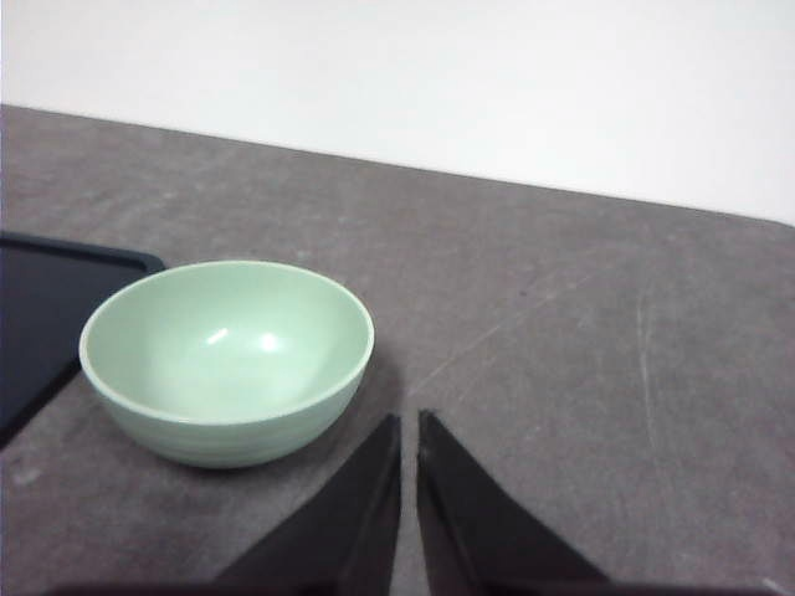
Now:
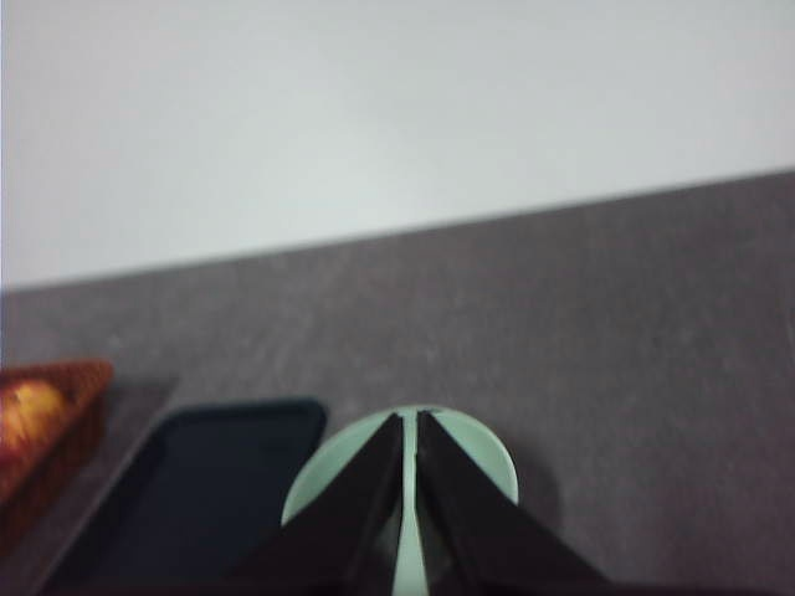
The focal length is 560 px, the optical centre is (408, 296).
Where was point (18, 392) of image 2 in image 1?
out of view
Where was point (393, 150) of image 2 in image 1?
[315, 59]
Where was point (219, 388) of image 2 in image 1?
[41, 224]
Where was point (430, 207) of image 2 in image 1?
[336, 135]
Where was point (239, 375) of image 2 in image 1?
[70, 219]
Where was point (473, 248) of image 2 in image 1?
[369, 183]
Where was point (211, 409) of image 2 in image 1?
[25, 238]
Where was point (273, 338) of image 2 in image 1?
[124, 198]
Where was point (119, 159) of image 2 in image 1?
out of view
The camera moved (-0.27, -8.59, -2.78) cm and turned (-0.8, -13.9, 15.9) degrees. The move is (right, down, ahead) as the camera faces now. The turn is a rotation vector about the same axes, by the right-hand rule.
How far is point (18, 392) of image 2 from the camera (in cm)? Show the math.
In image 1: out of view, so can't triangulate
Estimated depth ≈ 47.8 cm
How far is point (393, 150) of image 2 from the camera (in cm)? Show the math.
In image 1: (315, 59)
Lens distortion: small
With the camera's turn undone = (315, 59) rotated by (0.8, 13.9, -15.9) degrees = (389, 71)
Disparity in y = 71 - 150 = -79 px
Pixels from centre = 71 - 296 = -225 px
Depth = (focal length × move down - pixels from centre × move ahead) / disparity = (560 × (-8.59) - (-225) × (-2.78)) / (-79) = (-4810.4 - 625.5) / (-79) = -5435.9 / (-79) = 68.8 cm
